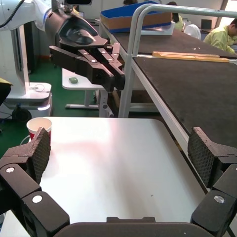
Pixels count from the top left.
Find the distance between the surface at (x=32, y=186) and the camera. Answer: ~8.5 centimetres
So which is further, the surface at (x=149, y=105) or the surface at (x=195, y=61)? Answer: the surface at (x=149, y=105)
I want to know how far the surface at (x=202, y=124) is from the camera. Answer: ~62.5 centimetres
What is the distance between the camera and the surface at (x=95, y=70)? Answer: ~31.0 centimetres
